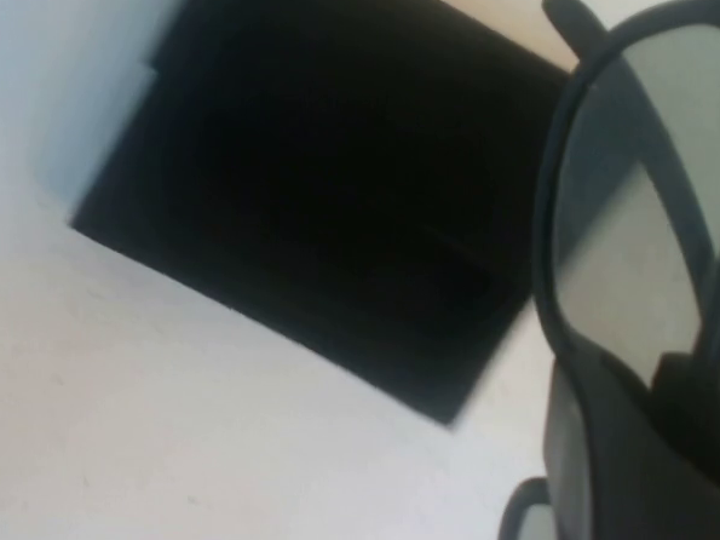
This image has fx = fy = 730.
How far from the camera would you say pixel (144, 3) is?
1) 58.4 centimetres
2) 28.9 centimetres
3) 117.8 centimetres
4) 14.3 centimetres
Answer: 2
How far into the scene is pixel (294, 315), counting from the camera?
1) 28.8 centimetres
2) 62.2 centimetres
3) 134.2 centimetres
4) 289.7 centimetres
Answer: 1
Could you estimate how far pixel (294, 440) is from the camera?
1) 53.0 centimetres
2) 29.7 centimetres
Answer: 2
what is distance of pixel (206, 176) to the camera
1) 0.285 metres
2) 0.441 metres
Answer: 1
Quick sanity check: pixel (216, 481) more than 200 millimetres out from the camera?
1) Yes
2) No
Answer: 1
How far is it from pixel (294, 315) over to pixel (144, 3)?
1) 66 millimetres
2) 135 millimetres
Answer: 2
